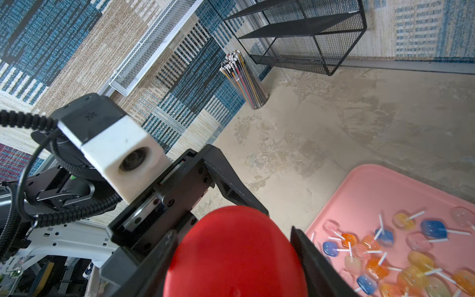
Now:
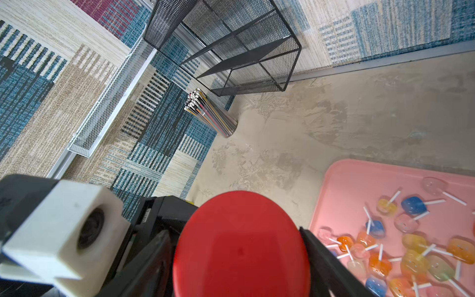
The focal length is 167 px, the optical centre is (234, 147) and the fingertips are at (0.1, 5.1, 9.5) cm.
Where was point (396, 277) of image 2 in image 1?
[389, 283]
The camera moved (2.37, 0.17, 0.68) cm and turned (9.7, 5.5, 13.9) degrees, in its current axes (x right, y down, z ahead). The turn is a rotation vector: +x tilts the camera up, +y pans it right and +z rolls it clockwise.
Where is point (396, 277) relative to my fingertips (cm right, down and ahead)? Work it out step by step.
Same point in image 1: (389, 283)
Lens distortion: small, but non-square pixels can throw off triangulation
Estimated depth: about 21.6 cm
Right of the camera: about 21.0 cm
Down from the camera: about 15.8 cm
From the fingertips = (right, down, depth) - fingertips = (21.0, 15.8, 21.6) - (0.1, 5.1, 9.5) = (20.9, 10.7, 12.1) cm
Is that point where the fingertips would close? no
